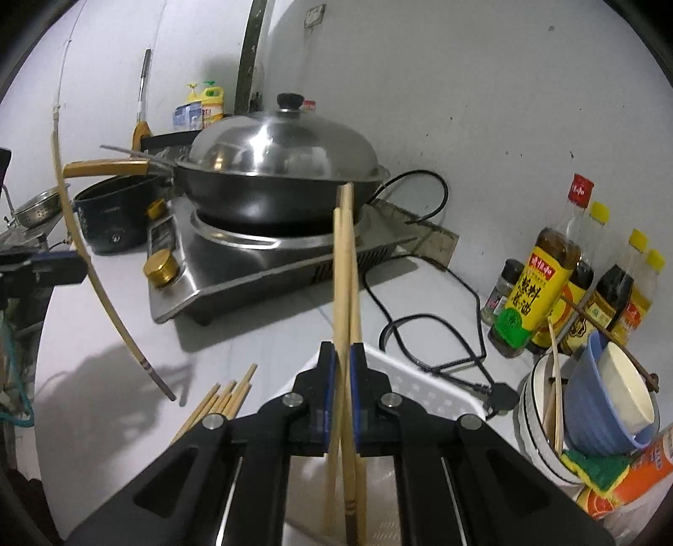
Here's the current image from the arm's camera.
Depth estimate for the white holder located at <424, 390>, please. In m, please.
~0.131 metres
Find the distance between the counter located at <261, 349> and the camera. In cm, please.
~27.1 centimetres
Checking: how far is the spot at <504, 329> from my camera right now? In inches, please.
~11.8 inches
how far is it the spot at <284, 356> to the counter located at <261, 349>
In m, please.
~0.027 metres
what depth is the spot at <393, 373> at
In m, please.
~0.137 metres
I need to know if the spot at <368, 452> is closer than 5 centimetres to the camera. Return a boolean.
False
